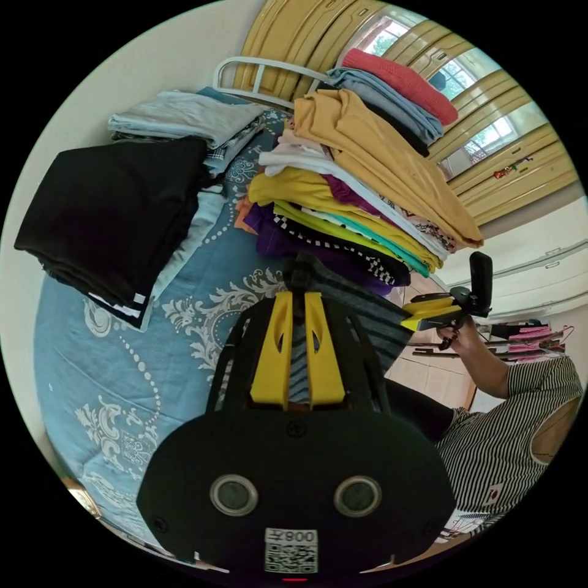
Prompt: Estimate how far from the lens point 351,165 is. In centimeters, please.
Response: Point 351,165 sits about 19.5 centimeters away.

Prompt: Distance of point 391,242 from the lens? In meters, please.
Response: It's 0.304 meters away.

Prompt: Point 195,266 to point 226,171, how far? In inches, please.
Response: It's about 11.4 inches.

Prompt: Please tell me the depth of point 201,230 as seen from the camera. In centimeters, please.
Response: Approximately 33.7 centimeters.

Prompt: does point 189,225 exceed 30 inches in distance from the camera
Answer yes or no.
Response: no

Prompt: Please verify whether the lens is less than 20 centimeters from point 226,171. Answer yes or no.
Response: no

